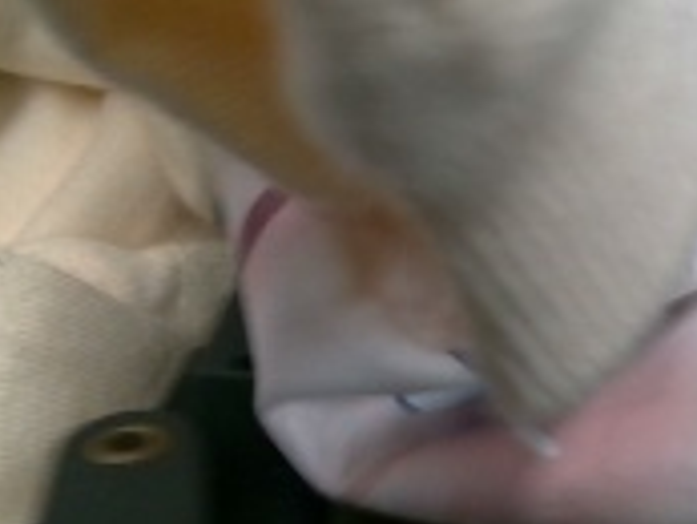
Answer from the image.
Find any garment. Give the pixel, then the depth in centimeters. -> (477, 106), 6.3 cm
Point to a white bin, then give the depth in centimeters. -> This image doesn't seem to have a white bin in it.
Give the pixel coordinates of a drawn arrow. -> The camera can't see the drawn arrow from here.
